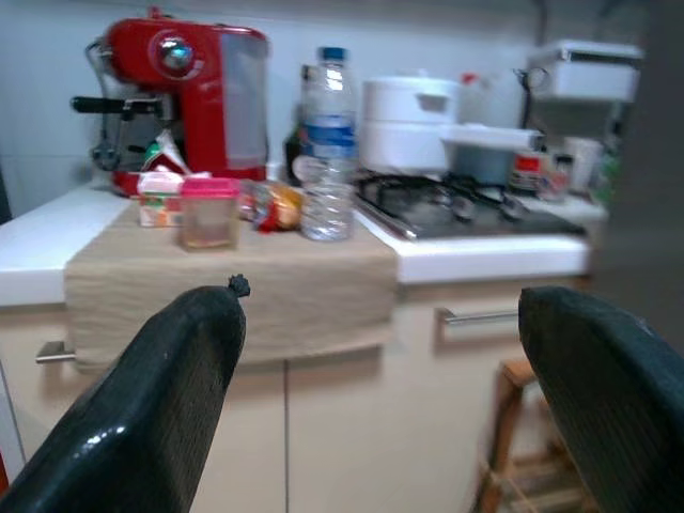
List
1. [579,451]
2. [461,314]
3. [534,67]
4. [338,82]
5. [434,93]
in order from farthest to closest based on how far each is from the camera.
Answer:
1. [534,67]
2. [434,93]
3. [461,314]
4. [338,82]
5. [579,451]

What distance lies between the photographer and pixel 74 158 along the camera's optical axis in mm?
889

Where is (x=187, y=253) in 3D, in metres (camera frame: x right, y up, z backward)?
(-0.166, 0.002, -0.458)

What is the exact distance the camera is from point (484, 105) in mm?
856

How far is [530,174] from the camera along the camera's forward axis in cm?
88.3

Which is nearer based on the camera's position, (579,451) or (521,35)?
(579,451)

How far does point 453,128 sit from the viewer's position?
778 millimetres

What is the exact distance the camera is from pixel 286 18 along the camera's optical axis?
34.46 inches

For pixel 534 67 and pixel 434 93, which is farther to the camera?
pixel 534 67

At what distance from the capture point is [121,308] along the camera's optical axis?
0.424 metres

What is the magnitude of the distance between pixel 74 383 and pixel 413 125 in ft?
2.093

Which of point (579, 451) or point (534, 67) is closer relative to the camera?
point (579, 451)

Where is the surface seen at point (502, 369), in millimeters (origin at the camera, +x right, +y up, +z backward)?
(213, -154, -587)

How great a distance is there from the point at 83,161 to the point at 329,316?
717 mm

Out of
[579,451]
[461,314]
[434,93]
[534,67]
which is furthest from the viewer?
[534,67]

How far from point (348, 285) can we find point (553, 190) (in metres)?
0.614

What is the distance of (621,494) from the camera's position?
67 mm

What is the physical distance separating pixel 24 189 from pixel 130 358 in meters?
1.038

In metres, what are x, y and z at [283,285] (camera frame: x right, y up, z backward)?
(-0.064, -0.032, -0.459)

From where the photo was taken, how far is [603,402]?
0.230 feet

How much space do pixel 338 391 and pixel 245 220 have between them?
0.820 feet

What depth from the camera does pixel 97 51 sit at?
67.3 centimetres

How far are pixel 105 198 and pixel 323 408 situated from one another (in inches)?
20.12
